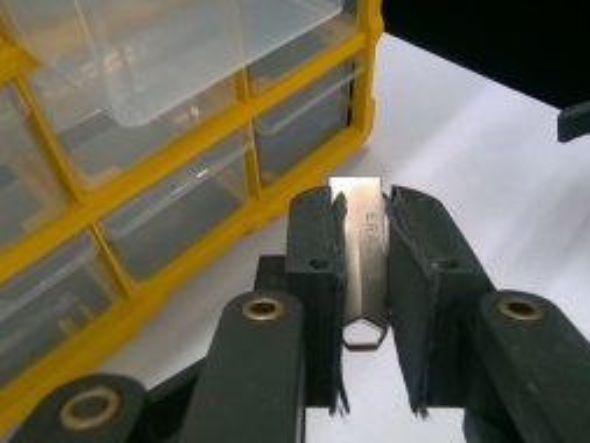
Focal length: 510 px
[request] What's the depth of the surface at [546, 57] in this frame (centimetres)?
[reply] Approx. 109.5 centimetres.
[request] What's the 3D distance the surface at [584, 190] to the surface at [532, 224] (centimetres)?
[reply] Approx. 6.8 centimetres.
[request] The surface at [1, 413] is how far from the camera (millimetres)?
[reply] Approx. 301 millimetres.
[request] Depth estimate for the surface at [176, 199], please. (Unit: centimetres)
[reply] Approx. 33.6 centimetres.
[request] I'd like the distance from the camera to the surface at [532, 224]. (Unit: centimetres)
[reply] Approx. 41.0 centimetres.
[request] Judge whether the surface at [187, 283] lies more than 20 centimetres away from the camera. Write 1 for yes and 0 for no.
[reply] 1
